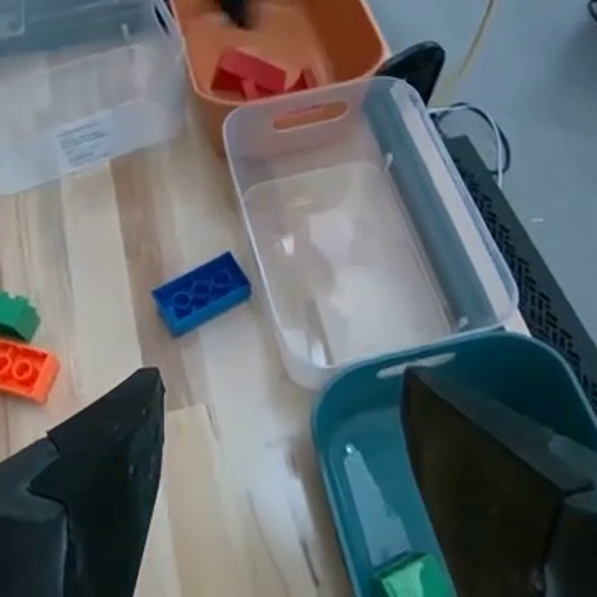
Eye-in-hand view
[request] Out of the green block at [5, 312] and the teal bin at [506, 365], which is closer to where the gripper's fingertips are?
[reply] the teal bin
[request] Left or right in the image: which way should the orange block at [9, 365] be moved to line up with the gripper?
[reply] right
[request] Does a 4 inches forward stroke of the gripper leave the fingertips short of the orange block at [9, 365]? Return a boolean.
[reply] true
